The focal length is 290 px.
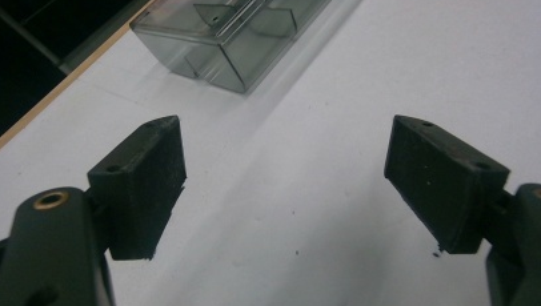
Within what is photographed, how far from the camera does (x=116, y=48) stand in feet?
1.176

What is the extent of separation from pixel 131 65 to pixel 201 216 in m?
0.230

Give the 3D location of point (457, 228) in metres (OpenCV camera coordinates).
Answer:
(0.050, 0.020, 0.076)

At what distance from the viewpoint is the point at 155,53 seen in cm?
25.3

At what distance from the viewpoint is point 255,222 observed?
0.145m

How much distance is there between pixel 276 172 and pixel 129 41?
304mm

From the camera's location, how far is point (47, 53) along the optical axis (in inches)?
51.69

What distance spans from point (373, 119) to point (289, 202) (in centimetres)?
6.3

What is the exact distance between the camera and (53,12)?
1310 millimetres

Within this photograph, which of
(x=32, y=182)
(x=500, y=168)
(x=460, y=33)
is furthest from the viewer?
(x=32, y=182)

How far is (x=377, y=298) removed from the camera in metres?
0.107

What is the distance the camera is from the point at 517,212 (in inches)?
2.57

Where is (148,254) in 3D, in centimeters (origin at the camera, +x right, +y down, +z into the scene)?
(-3.4, 2.8, 7.9)

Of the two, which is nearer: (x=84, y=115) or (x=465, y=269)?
(x=465, y=269)

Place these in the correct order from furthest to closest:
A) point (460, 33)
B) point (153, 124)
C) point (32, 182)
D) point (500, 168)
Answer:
point (32, 182) > point (460, 33) > point (153, 124) > point (500, 168)

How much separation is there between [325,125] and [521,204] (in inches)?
4.15

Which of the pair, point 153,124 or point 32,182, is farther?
point 32,182

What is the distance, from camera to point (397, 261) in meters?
0.112

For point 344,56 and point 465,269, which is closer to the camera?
point 465,269

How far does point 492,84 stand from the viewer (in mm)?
139

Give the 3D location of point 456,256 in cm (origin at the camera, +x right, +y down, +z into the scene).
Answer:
(6.9, 3.8, 10.6)

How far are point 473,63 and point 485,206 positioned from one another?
11.2cm

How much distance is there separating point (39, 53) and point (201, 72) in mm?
1509
